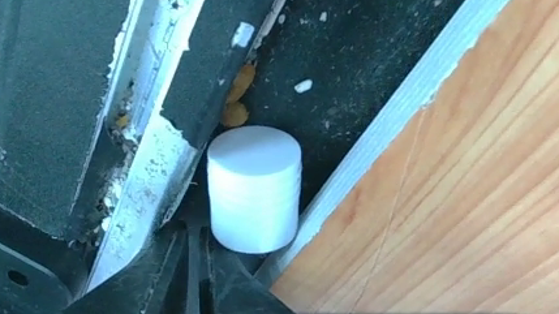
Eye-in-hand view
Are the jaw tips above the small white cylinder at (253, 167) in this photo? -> No.
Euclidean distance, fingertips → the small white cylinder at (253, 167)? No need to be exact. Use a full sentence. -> The distance from the fingertips to the small white cylinder at (253, 167) is 5 cm.
